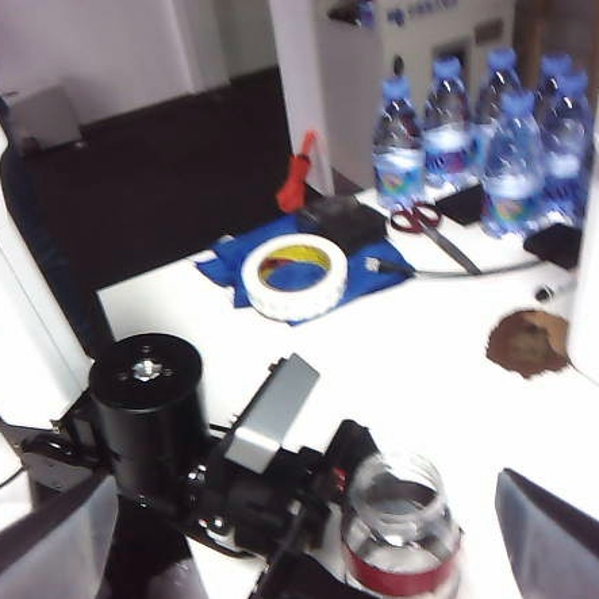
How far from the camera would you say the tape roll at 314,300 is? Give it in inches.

The distance from the camera to the tape roll at 314,300 is 25.6 inches.

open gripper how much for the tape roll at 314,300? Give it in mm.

A gripper closing on the tape roll at 314,300 needs an opening of about 112 millimeters.

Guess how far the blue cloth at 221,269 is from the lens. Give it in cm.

The blue cloth at 221,269 sits 76.7 centimeters from the camera.

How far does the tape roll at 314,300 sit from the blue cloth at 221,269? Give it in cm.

The blue cloth at 221,269 and the tape roll at 314,300 sit about 16.7 centimeters from each other.

